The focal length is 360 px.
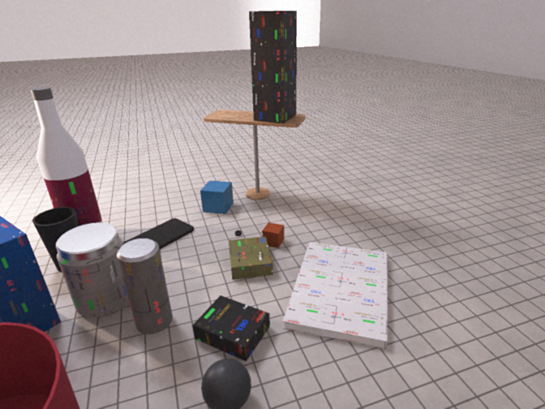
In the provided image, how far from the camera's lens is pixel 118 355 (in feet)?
1.603

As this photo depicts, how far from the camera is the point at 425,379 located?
1.473 feet

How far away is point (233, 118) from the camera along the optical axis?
80.7 cm

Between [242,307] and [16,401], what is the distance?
11.42 inches

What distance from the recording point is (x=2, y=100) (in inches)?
81.35

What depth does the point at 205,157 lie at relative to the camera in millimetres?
1169

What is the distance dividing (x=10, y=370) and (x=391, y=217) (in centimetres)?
70.1

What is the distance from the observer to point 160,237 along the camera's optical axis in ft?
2.407

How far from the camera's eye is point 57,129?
2.062ft

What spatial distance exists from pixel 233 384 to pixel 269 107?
1.777ft

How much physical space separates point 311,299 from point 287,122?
0.389 metres

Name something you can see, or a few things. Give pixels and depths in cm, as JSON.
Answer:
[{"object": "jar", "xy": [92, 269], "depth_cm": 50.7}]

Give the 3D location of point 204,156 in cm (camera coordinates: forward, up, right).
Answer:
(117.6, 15.7, -22.1)

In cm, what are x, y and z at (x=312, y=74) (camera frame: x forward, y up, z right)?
(270.3, 97.1, 29.7)

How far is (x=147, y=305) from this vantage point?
492 mm
